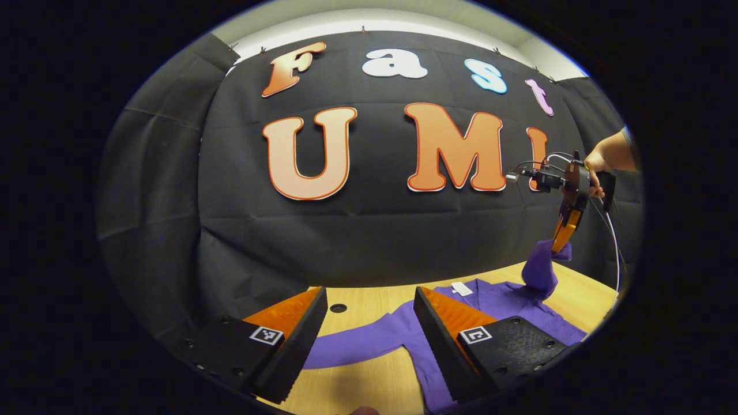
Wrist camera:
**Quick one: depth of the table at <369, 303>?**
Its depth is about 60.3 centimeters.

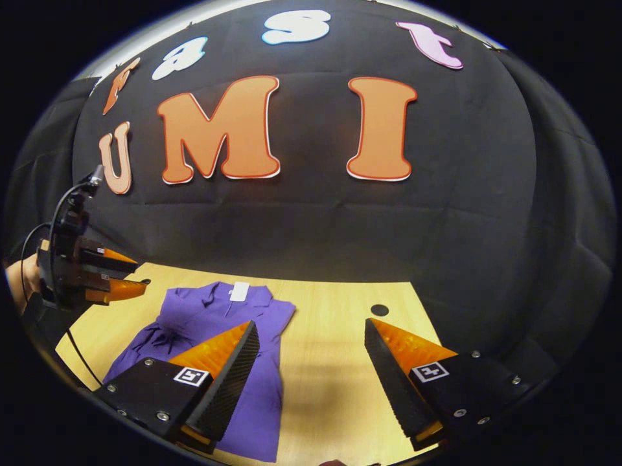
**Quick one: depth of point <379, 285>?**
Its depth is about 66.5 centimeters.

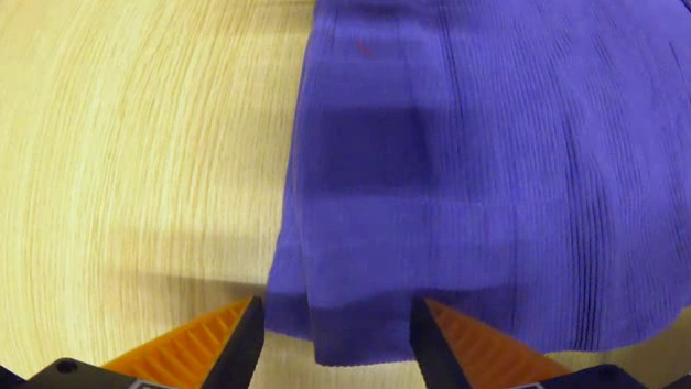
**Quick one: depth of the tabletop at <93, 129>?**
Its depth is about 16.4 centimeters.

